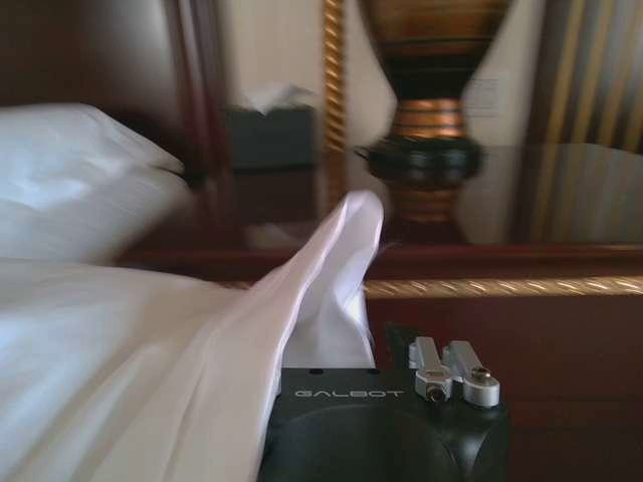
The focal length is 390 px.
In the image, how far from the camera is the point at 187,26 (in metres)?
0.77

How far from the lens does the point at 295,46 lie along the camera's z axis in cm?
85.1

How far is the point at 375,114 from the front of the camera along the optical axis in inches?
35.27

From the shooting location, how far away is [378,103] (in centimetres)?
88.6

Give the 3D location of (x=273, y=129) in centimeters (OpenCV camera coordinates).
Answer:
(-7.6, -20.2, 69.4)

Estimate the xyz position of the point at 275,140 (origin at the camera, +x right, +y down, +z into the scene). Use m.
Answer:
(-0.073, -0.184, 0.699)

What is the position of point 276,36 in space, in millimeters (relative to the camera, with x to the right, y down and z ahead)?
(-86, -449, 848)

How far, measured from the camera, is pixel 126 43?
0.79m

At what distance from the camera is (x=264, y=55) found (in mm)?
863

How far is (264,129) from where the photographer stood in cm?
69.2

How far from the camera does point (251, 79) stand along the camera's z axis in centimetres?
88.4

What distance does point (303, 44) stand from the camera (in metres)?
0.85
